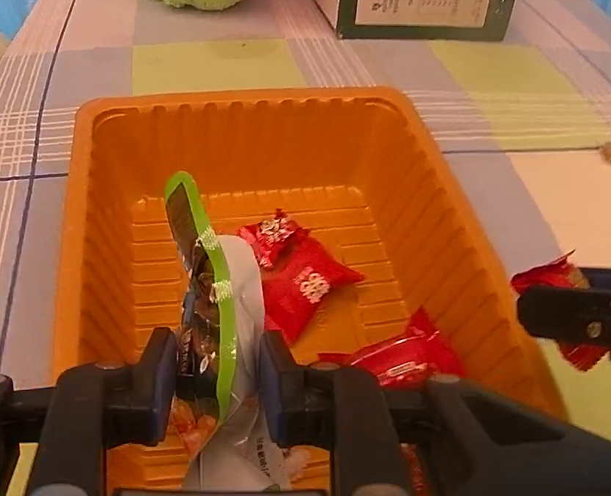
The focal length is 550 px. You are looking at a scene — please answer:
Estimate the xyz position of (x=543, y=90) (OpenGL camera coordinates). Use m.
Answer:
(0.248, 0.153, -0.510)

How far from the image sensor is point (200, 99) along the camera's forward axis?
32.8 cm

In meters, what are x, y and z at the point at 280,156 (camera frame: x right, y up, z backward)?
(-0.016, 0.060, -0.360)

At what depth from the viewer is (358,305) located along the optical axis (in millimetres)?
324

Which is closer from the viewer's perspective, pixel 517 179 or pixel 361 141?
pixel 361 141

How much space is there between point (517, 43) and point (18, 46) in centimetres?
54.3

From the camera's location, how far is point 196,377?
0.137m

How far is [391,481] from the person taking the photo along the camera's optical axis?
6.8cm

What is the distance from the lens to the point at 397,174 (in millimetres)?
348

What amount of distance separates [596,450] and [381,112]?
310 mm

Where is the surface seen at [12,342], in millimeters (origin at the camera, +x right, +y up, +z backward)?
(-162, -56, -274)

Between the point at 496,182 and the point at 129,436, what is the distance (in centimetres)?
37.5

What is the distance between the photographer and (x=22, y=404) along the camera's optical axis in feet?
0.286

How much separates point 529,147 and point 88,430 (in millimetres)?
451

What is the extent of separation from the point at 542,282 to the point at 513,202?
0.224 meters

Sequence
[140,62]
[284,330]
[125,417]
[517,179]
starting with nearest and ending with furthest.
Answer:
[125,417]
[284,330]
[517,179]
[140,62]

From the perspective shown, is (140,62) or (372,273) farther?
(140,62)

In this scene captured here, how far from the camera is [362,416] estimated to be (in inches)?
3.43

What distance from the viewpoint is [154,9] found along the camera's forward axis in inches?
20.90

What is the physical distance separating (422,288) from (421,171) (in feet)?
0.227

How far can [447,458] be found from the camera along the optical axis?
0.275ft

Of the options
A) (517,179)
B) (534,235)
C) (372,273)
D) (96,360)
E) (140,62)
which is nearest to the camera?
(96,360)

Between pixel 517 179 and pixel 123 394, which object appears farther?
pixel 517 179
